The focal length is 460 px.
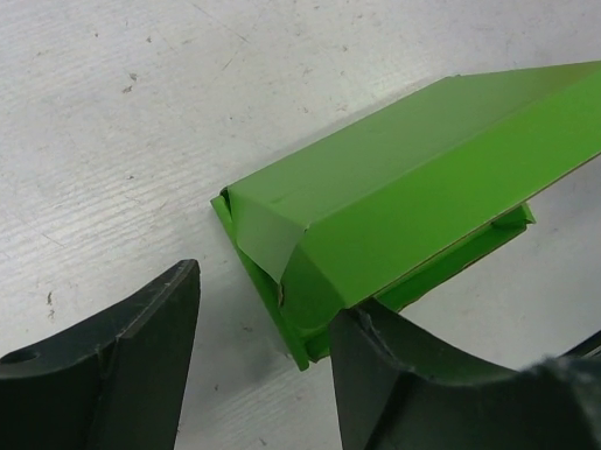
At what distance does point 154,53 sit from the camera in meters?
0.21

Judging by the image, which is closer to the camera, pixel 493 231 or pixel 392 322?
pixel 392 322

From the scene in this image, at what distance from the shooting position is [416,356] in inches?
3.05

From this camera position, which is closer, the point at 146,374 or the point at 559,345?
the point at 146,374

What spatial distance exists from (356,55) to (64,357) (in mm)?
205

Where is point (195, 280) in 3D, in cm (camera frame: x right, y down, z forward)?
(-3.4, 1.8, 14.5)

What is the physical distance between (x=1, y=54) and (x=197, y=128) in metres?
0.09

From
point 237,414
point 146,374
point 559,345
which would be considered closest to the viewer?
point 146,374

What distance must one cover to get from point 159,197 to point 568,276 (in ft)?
0.71

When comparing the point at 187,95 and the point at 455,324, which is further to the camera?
the point at 455,324

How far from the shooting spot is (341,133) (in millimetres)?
211

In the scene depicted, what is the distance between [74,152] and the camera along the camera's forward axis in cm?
19.5

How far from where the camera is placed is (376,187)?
0.381 feet

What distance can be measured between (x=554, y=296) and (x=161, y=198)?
20.9 cm

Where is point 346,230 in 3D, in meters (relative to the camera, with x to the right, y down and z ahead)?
(0.011, 0.001, 0.110)

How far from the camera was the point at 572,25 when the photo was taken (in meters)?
0.27

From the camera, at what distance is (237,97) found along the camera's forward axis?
0.22 meters

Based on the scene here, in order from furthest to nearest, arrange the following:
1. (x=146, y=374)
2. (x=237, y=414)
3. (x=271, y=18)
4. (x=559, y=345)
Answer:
(x=559, y=345)
(x=271, y=18)
(x=237, y=414)
(x=146, y=374)

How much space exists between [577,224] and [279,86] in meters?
0.18

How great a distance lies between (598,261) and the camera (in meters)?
0.26

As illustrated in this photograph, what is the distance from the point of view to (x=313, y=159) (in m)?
0.18

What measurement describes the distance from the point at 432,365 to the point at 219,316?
0.477 feet

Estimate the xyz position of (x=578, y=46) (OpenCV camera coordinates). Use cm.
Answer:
(15.9, -10.3, 26.9)
